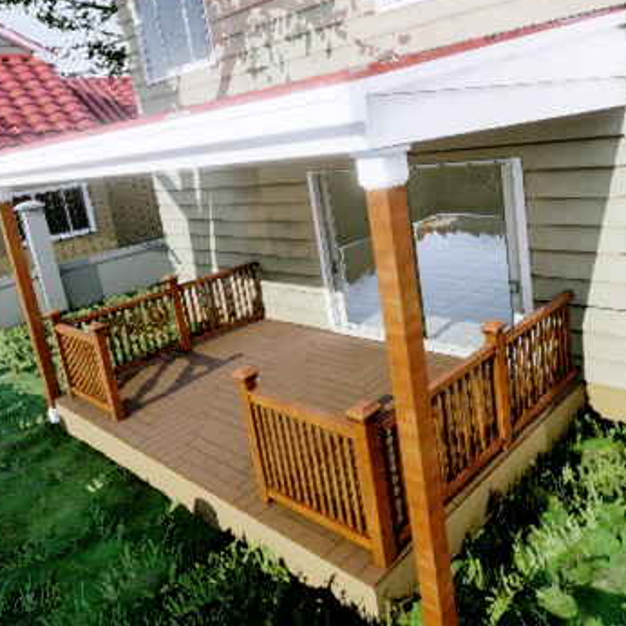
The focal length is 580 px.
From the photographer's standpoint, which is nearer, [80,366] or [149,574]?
[149,574]

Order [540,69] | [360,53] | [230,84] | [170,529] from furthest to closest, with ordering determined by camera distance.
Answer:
[230,84] → [360,53] → [170,529] → [540,69]

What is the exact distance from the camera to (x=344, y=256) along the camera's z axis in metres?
12.2

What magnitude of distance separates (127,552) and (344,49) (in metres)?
5.18

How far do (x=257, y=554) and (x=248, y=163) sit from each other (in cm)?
530

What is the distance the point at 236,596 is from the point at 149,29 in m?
8.16

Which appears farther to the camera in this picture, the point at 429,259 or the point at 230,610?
the point at 429,259

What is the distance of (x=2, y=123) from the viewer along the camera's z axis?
1543 cm

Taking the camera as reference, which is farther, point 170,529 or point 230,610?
point 170,529

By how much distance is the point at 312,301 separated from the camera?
7.99 meters

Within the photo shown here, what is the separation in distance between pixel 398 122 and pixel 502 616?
2.98m

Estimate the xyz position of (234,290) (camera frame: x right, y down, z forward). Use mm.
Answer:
(-1192, -415, 9347)

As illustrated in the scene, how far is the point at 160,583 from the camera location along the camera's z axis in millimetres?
4495

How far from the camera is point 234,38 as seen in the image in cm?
746

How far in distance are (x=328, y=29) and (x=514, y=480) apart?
5.00 m

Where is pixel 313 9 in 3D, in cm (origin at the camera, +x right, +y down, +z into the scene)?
(2, -347, 629)

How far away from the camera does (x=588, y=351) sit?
5.17 m

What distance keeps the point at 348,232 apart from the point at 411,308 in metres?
10.7

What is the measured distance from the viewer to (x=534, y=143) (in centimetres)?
489

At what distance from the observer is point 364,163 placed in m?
2.55

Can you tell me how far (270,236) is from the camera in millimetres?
8202

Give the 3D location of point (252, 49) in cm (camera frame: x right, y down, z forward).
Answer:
(-76, -343, 727)

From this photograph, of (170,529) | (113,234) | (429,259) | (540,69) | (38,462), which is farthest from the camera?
(113,234)
